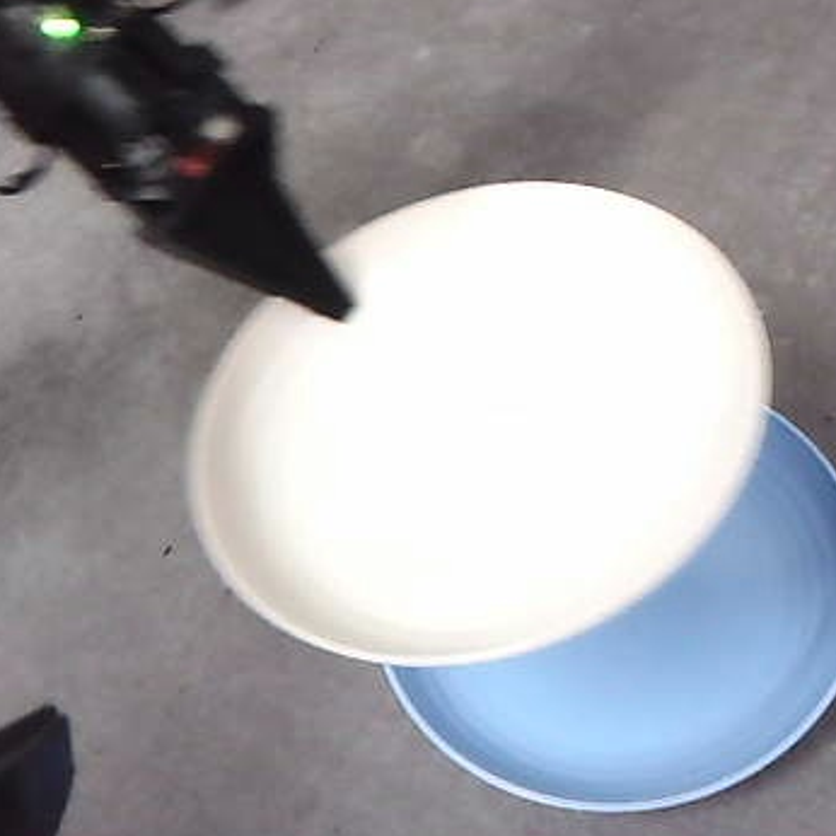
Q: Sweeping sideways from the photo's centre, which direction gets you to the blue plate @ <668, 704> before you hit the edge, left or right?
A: right
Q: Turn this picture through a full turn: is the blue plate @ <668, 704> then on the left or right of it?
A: right
